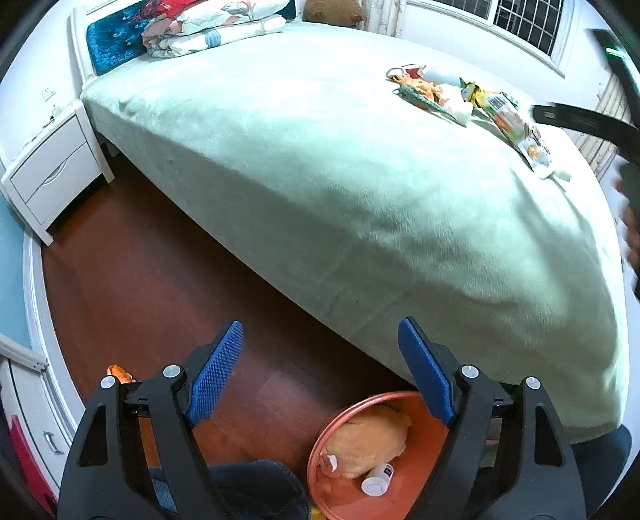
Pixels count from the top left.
is the camera less than 15 cm away from the crumpled tan bag at pixel x=368, y=444 No
How far back is the brown wood floor at pixel x=132, y=280 relative to the spot at pixel x=334, y=466, as seen by the camera (centimetres)? Roughly is fine. 31 cm
What is the distance between the camera and the spot at pixel x=453, y=251 (centimetres)? Roughly is fine. 16 cm
Between the spot at pixel x=302, y=210 and the spot at pixel x=215, y=230, what's closest to the camera? The spot at pixel x=302, y=210
Range to the spot at pixel x=132, y=311 (centimetres)? Roughly is fine. 58 cm
Could you estimate how much farther the spot at pixel x=138, y=201 is from the camera than the spot at pixel x=413, y=251 (centimetres)? Roughly is fine. 64 cm
Not the pixel distance, the real one: how far is the spot at pixel x=215, y=230 from the crumpled tan bag at pixel x=368, y=444 (centimetres)? Roughly is fine. 47 cm
